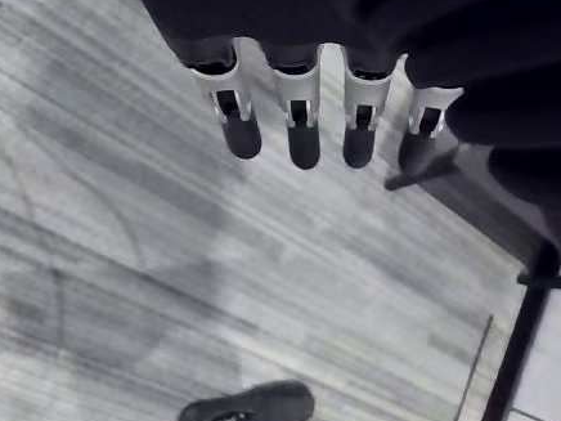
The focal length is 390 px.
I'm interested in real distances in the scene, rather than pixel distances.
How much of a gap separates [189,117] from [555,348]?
2.558 feet

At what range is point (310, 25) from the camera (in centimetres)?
8.0

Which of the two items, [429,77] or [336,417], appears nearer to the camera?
[429,77]

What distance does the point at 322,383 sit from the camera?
623 millimetres

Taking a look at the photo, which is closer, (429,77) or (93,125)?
(429,77)

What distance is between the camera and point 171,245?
57.8cm

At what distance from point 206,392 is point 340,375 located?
0.220 metres

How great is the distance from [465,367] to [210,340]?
1.688 feet

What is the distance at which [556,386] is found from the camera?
0.636 metres

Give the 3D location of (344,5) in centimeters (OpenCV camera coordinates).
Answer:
(1.2, -3.6, 7.1)

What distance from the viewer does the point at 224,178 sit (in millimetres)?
614

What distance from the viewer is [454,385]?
71.1cm

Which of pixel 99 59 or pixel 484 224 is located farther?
pixel 484 224

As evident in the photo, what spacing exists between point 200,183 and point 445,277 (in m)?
0.493

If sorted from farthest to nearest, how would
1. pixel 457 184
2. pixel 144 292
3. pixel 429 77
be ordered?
pixel 457 184 → pixel 144 292 → pixel 429 77

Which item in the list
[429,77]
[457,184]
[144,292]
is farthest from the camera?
[457,184]

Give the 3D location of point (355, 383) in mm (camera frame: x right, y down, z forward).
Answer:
(130, 300, 642)

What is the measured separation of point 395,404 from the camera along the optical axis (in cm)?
66.4

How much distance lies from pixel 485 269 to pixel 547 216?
818 millimetres

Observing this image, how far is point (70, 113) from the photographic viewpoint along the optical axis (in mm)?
561

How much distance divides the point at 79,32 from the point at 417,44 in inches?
24.30

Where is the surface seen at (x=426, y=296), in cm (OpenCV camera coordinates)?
(28.2, 16.6, 70.9)

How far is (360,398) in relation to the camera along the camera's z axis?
25.30 inches
